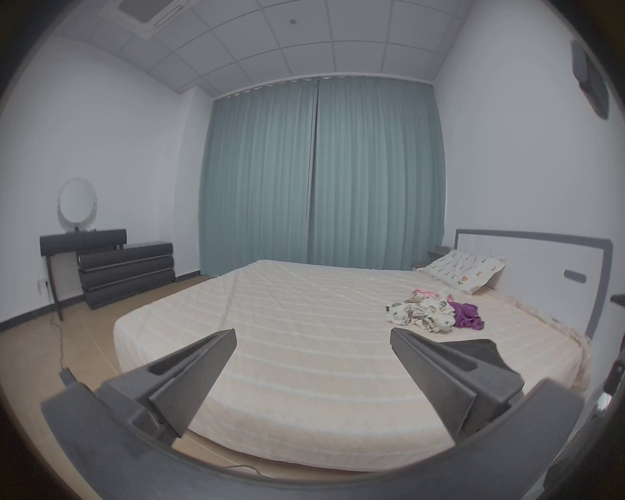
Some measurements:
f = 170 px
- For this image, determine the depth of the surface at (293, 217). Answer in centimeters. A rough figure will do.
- 198 cm
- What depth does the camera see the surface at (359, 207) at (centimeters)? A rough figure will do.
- 184 cm
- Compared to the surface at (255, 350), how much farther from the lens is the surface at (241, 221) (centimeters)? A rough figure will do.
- 167 cm
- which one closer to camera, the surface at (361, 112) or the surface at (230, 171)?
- the surface at (361, 112)
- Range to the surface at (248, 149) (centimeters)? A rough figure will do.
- 199 cm
